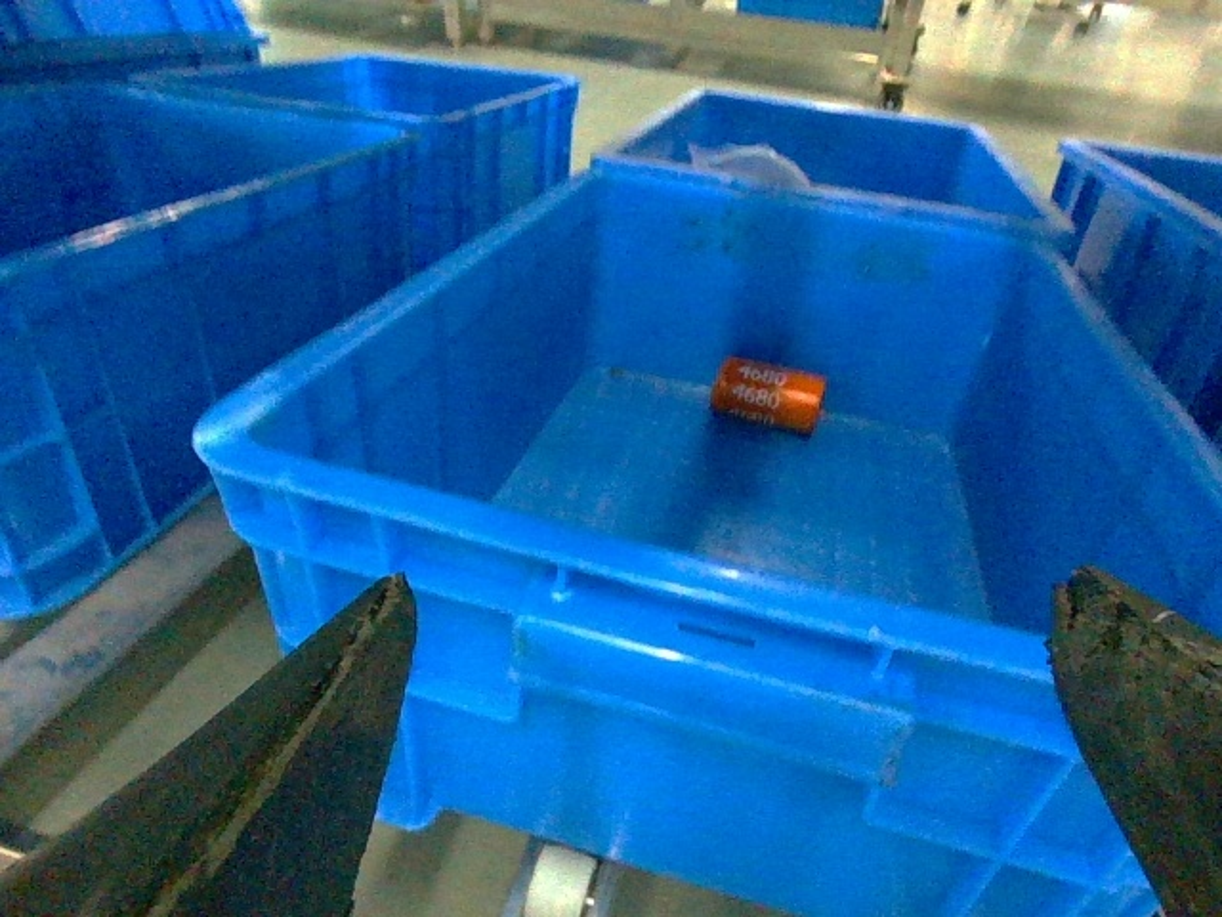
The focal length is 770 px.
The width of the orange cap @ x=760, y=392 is 4.4 cm.
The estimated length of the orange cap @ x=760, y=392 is 7.8 cm.
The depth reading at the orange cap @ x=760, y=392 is 56.5 cm.
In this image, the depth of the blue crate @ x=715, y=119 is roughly 86.2 cm.
